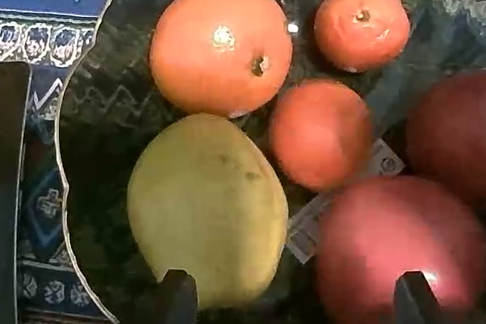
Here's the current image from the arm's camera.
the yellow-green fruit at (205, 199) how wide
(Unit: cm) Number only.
5.7
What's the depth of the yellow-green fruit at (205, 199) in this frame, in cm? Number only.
15.2
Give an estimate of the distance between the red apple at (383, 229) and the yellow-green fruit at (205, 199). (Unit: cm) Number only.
6.2
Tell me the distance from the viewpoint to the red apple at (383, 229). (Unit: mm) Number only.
157
